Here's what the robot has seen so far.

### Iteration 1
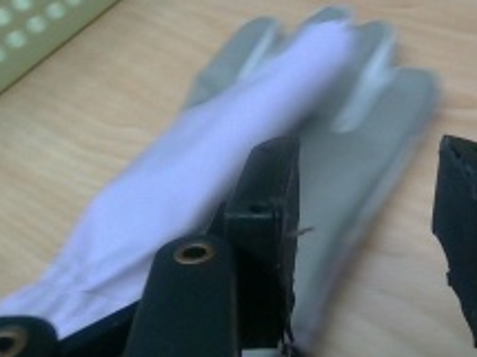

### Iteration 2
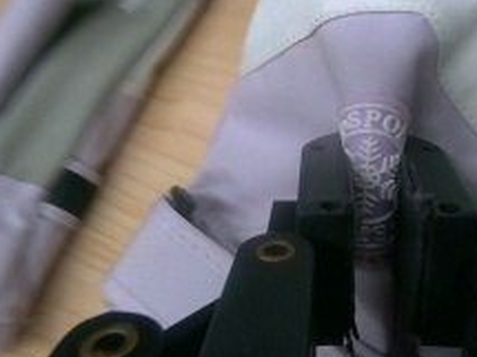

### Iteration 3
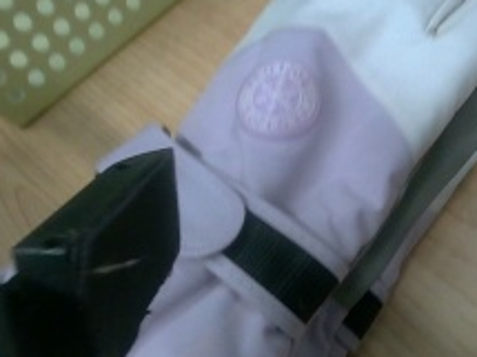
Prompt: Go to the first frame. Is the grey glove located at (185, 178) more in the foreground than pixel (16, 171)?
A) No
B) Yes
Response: B

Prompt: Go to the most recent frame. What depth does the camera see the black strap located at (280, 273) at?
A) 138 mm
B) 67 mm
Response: A

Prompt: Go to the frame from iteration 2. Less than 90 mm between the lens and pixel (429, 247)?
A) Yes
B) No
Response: A

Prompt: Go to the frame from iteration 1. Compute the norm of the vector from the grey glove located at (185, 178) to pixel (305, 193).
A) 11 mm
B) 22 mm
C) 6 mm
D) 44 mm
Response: D

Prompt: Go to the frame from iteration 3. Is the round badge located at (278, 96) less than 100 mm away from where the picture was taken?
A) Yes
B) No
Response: B

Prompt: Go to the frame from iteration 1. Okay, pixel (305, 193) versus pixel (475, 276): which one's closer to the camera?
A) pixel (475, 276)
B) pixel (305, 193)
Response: A

